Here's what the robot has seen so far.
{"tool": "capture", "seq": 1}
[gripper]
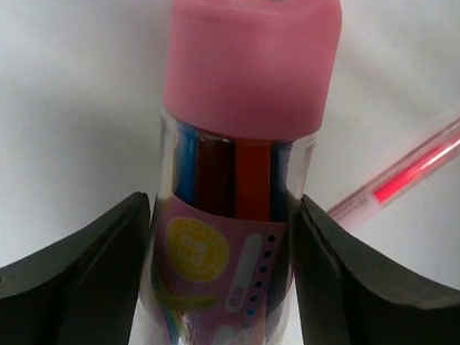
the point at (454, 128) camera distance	156 millimetres
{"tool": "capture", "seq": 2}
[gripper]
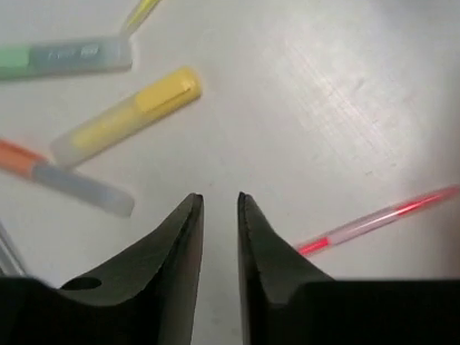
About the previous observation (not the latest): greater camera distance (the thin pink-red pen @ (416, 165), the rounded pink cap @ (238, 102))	The thin pink-red pen
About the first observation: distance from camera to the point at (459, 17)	135 millimetres
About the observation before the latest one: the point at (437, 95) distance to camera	149 millimetres
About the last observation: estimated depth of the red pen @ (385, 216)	297 millimetres
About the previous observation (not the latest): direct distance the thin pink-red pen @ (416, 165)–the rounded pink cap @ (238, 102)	100 millimetres
